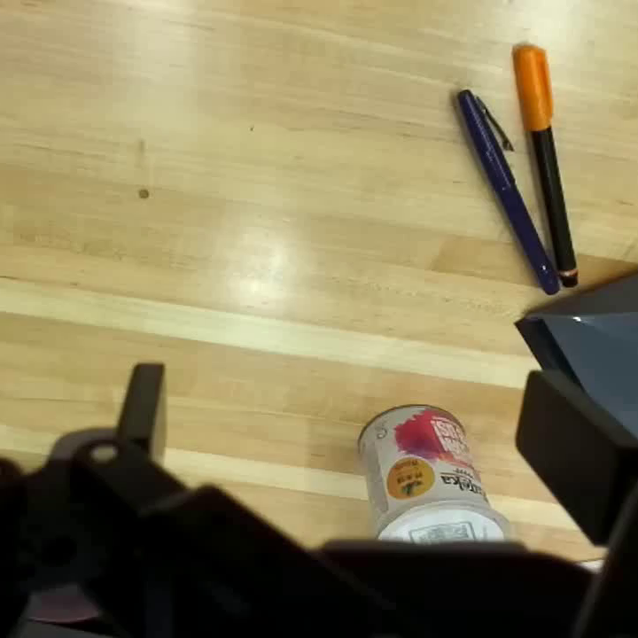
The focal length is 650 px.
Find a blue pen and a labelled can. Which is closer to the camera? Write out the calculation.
Blue pen: pixel (495, 167), depth ≈ 34.3 cm
Labelled can: pixel (432, 508), depth ≈ 37.9 cm
Compare the depths: 34.3 < 37.9
Closer: blue pen
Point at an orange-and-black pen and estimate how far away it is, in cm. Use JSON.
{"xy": [531, 65], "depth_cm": 31.6}
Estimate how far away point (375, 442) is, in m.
0.45
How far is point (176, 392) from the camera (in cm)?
45.6
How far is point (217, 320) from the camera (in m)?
0.42
